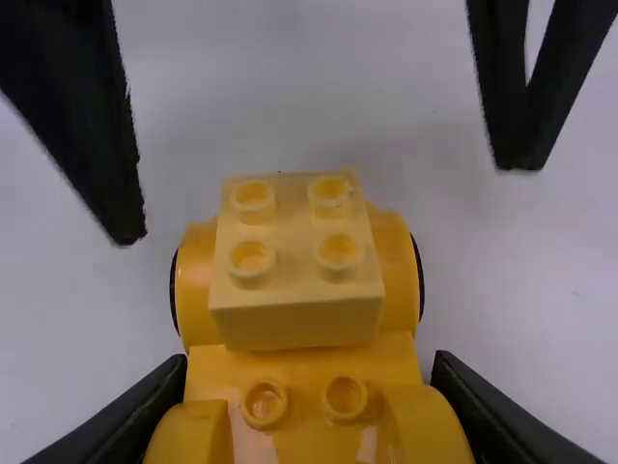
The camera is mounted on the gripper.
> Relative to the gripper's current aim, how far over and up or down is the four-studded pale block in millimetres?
left: 3 millimeters, up: 35 millimeters
